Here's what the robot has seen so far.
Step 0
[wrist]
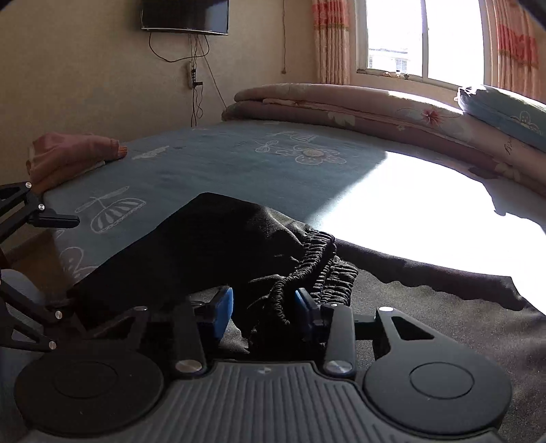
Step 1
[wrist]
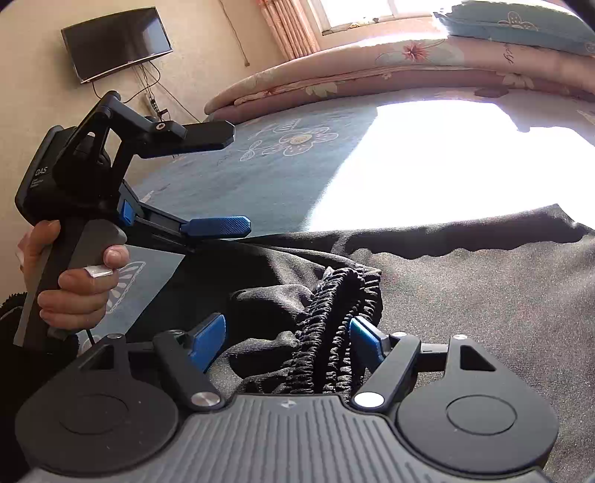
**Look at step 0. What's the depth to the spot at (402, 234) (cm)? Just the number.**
29

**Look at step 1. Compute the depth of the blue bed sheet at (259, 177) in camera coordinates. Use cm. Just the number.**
47

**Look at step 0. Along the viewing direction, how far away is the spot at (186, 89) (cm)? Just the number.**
155

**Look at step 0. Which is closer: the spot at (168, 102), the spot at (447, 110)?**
spot at (447, 110)

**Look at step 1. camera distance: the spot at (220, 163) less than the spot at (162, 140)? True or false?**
False.

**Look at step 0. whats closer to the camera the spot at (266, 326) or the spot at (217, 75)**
spot at (266, 326)

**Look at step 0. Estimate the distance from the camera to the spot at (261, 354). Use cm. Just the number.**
13

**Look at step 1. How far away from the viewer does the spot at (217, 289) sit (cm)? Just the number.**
26

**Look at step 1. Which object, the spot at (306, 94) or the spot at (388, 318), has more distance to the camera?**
spot at (306, 94)

